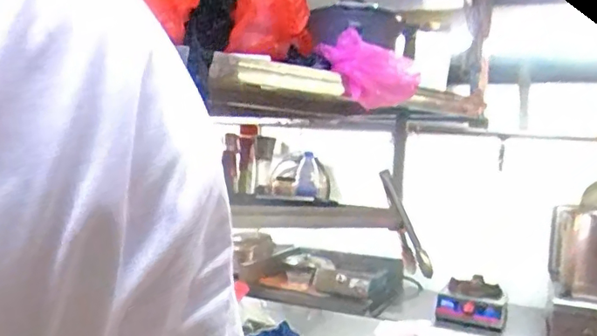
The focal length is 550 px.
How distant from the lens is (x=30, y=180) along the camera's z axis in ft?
0.634

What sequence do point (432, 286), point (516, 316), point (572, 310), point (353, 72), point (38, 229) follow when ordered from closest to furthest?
point (38, 229) < point (353, 72) < point (572, 310) < point (516, 316) < point (432, 286)

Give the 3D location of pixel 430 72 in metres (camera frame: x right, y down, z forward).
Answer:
(0.328, -0.236, 1.362)

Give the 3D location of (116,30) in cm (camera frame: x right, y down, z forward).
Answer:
(-7.2, -5.5, 21.8)

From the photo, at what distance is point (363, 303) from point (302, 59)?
1453 millimetres

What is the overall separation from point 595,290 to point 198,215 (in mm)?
2279

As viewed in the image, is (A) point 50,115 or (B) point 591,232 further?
(B) point 591,232

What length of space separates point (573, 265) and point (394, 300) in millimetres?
900

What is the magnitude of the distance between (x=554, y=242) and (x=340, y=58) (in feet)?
5.505

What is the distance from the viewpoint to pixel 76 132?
0.666ft

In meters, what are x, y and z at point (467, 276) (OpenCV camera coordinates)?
(0.792, 0.507, 2.572)

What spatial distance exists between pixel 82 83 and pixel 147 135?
3.2cm

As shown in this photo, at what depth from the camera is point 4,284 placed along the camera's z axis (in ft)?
0.619

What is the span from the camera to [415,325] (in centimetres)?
143.7

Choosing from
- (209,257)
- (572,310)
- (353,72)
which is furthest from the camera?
(572,310)

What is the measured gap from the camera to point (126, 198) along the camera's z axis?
21.1cm

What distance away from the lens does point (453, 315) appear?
2.162 m

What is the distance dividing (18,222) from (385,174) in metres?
1.235

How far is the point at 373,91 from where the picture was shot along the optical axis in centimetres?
115.7

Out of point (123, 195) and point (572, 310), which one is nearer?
point (123, 195)

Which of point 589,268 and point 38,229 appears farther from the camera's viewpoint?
point 589,268

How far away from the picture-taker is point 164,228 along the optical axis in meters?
0.223

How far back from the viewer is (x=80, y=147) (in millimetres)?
203
